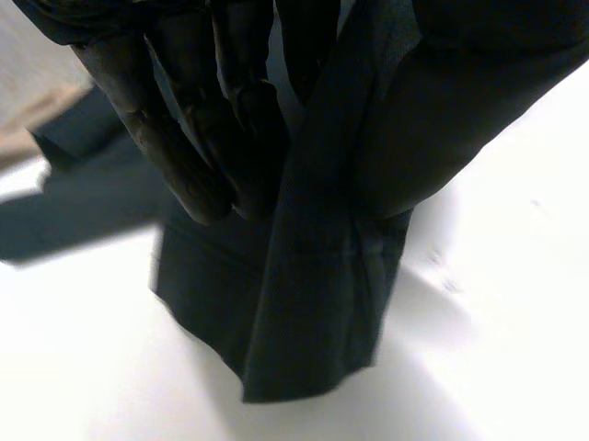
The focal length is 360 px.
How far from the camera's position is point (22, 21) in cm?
53.5

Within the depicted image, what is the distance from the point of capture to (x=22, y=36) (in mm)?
542

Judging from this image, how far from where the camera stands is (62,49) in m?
0.574

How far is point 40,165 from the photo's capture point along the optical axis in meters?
0.341

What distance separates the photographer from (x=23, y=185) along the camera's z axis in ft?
1.058

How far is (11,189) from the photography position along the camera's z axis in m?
0.321

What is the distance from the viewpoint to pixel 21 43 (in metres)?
0.545

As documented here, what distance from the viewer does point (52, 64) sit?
0.575m

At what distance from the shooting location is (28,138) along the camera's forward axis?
0.363m
